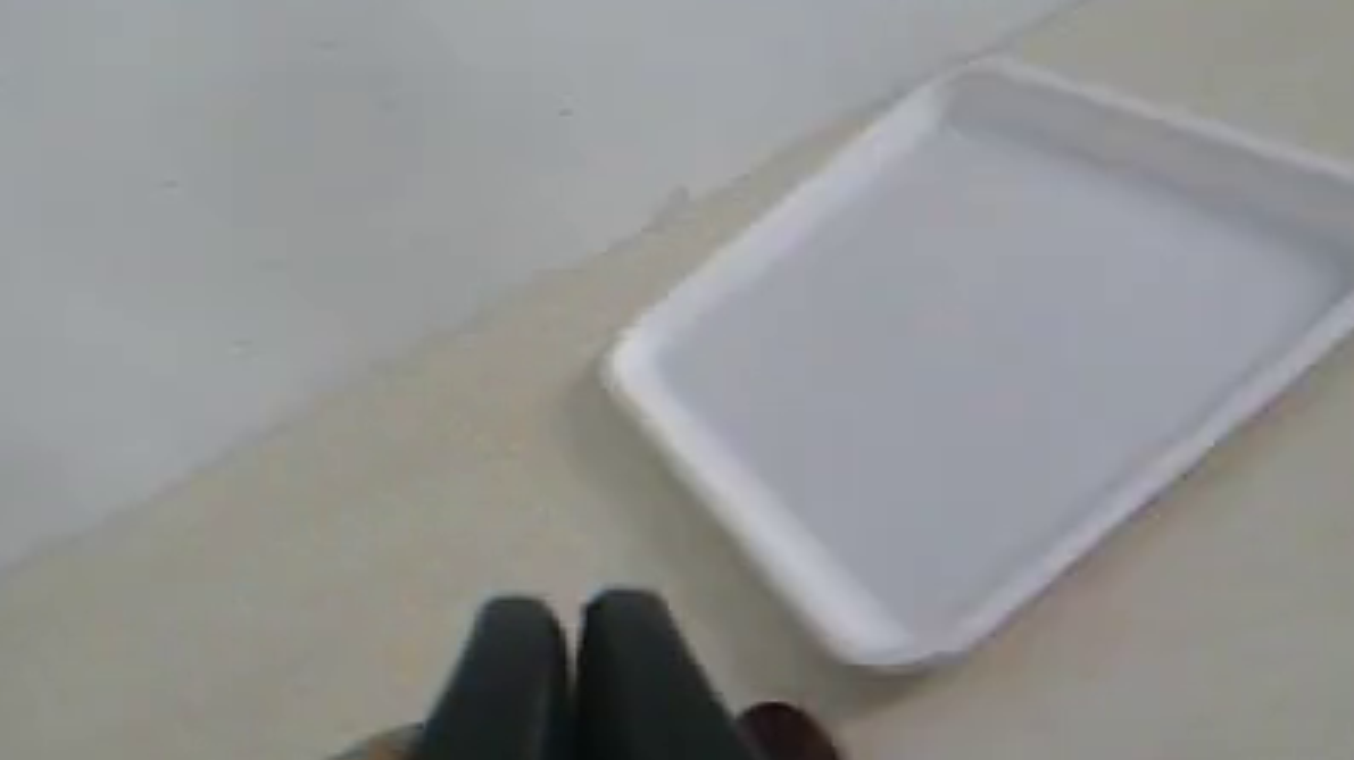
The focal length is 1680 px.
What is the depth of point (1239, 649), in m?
0.38
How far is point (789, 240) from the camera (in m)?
0.65
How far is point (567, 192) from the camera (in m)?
0.73
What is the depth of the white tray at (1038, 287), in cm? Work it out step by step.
Real span: about 19.5 cm
Opposite edges: (738, 539), (1231, 129)
Span in pixels = sqrt((1231 - 738)^2 + (539 - 129)^2) = 641 px
Depth = focal length * real span / span in pixels = 1680 * 19.5 / 641 = 51.1 cm
